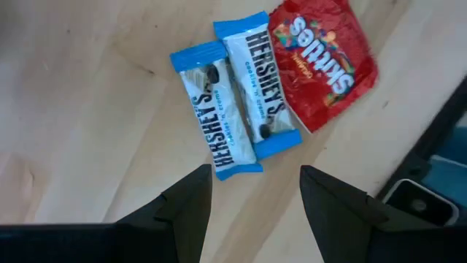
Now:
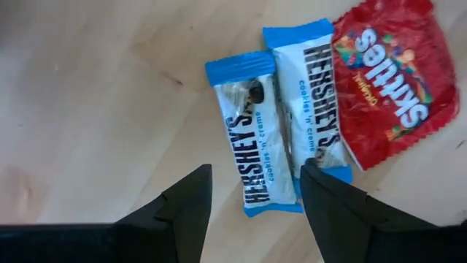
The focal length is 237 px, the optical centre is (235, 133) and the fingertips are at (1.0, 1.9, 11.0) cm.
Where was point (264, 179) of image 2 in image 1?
[227, 144]
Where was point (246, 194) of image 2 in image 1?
[214, 159]
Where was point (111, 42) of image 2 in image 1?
[91, 42]
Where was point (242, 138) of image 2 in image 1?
[206, 112]
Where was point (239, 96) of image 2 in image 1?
[199, 78]
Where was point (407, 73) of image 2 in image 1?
[332, 50]
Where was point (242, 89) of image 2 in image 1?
[201, 73]
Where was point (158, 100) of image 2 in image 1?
[135, 88]
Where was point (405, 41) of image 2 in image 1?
[327, 24]
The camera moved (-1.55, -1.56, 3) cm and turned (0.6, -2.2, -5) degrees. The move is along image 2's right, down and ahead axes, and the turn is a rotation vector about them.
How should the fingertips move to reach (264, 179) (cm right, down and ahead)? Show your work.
Match in image 1: (227, 144)
Lens distortion: small
Corrected for the turn = (227, 144) rotated by (-0.6, 2.2, 5) degrees = (235, 146)
Parallax in y = 146 - 179 = -33 px
Pixels from centre = 146 - 133 = 13 px
Depth = (focal length · move down - pixels from centre · move ahead) / parallax = (237 · (-1.56) - 13 · 3) / (-33) = (-369.72 - 39) / (-33) = -408.72 / (-33) = 12.4 cm
Right of the camera = (x - centre x) · depth / focal length = (264 - 235) · 12.4 / 237 = 1.5 cm
Down from the camera = (y - centre y) · depth / focal length = (179 - 133) · 12.4 / 237 = 2.4 cm
Offset = (right, down, depth) - fingertips = (1.5, 2.4, 12.4) - (1.0, 1.9, 11.0) = (0.5, 0.5, 1.4) cm
Between the fingers? maybe
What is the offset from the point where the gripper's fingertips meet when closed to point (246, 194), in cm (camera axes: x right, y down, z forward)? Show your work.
Match in image 1: (214, 159)
Lens distortion: small
Corrected for the turn = (214, 159) rotated by (-0.6, 2.2, 5) degrees = (221, 160)
Parallax in y = 160 - 194 = -34 px
Pixels from centre = 160 - 133 = 27 px
Depth = (focal length · move down - pixels from centre · move ahead) / parallax = (237 · (-1.56) - 27 · 3) / (-34) = (-369.72 - 81) / (-34) = -450.72 / (-34) = 13.3 cm
Right of the camera = (x - centre x) · depth / focal length = (246 - 235) · 13.3 / 237 = 0.6 cm
Down from the camera = (y - centre y) · depth / focal length = (194 - 133) · 13.3 / 237 = 3.4 cm
Offset = (right, down, depth) - fingertips = (0.6, 3.4, 13.3) - (1.0, 1.9, 11.0) = (-0.4, 1.5, 2.3) cm
Between the fingers? no
